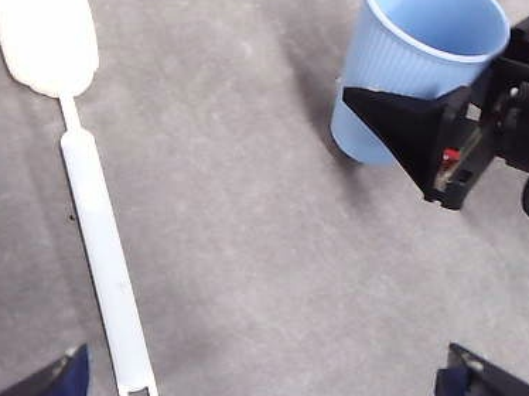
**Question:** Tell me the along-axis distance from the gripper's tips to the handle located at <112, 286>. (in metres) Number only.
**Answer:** 0.199

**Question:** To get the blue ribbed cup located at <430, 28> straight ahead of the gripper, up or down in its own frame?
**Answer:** up

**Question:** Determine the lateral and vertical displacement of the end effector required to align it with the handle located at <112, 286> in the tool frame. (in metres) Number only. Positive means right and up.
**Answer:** -0.083, -0.073

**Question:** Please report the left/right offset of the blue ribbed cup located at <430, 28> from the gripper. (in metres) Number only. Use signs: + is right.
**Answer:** 0.103

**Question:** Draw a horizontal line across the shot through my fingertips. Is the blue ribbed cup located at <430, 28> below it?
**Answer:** no

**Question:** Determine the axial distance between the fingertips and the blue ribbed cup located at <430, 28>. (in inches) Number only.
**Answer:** 12.2

